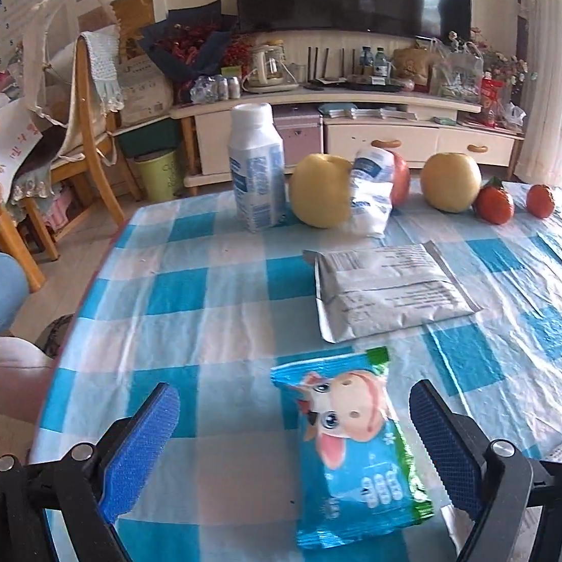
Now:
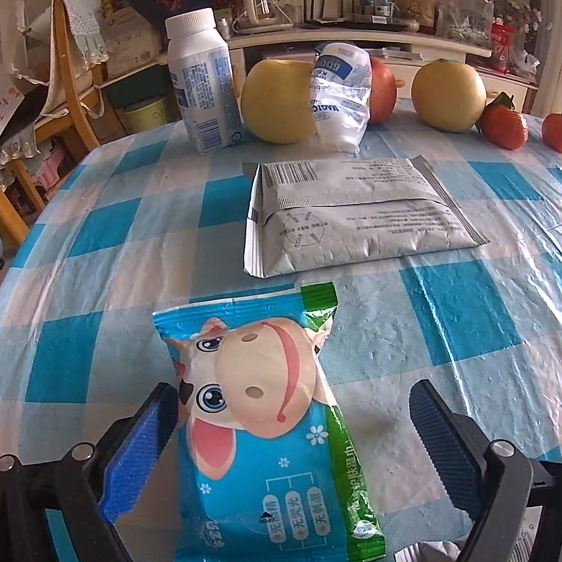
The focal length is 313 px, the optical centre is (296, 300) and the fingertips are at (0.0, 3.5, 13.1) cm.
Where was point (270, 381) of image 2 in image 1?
[362, 407]
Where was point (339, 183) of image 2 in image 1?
[378, 270]
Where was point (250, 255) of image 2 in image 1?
[323, 326]
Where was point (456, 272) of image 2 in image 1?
[460, 334]
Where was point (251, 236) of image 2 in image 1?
[322, 312]
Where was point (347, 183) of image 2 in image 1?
[383, 270]
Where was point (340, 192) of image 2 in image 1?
[379, 278]
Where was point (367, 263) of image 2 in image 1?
[399, 330]
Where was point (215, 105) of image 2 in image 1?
[269, 192]
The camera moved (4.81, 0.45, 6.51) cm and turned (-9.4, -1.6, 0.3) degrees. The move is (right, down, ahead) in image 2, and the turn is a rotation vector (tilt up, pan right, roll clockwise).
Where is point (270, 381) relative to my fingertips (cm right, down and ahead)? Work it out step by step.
Same point in image 1: (362, 407)
Lens distortion: too large to triangulate
Depth ≈ 9.7 cm
Right of the camera = (x - centre x) × depth / focal length = (270 - 296) × 9.7 / 313 = -0.8 cm
Down from the camera = (y - centre y) × depth / focal length = (381 - 300) × 9.7 / 313 = 2.5 cm
Offset = (right, down, depth) - fingertips = (-0.8, 2.5, 9.7) - (0.0, 3.5, 13.1) = (-0.8, -1.0, -3.4) cm
Is that point where the fingertips would close? maybe
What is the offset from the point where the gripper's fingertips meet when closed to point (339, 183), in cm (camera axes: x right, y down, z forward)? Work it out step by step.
Same point in image 1: (378, 270)
Lens distortion: small
Without the rotation = (378, 270) rotated by (9.4, 1.6, -0.3) degrees = (390, 216)
Disparity in x = 390 - 339 = 51 px
Pixels from centre = 390 - 296 = 94 px
Depth = (focal length × move right - pixels from centre × move ahead) / disparity = (313 × 4.81 - 94 × 6.51) / 51 = (1505.53 - 611.94) / 51 = 893.59 / 51 = 17.5 cm
Right of the camera ≈ 2.6 cm
Down from the camera ≈ -7.0 cm
Offset = (right, down, depth) - fingertips = (2.6, -7.0, 17.5) - (0.0, 3.5, 13.1) = (2.6, -10.5, 4.4) cm
Is that point where the fingertips would close? no
